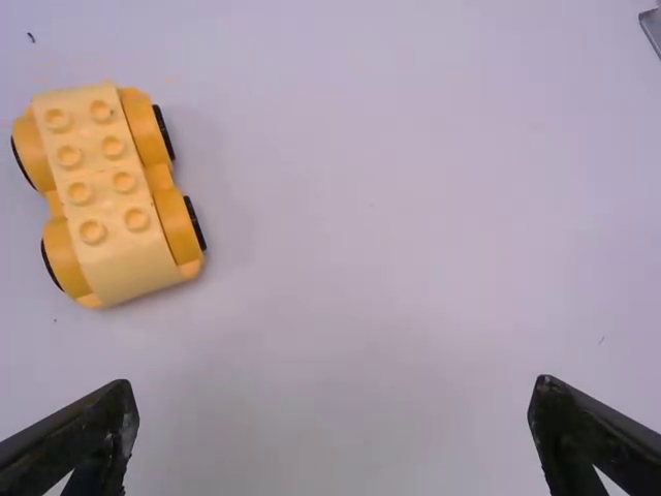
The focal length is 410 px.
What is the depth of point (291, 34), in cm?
23.7
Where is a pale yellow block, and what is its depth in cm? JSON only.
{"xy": [120, 243], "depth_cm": 15.3}
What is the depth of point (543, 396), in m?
0.089
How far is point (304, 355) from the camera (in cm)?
19.8
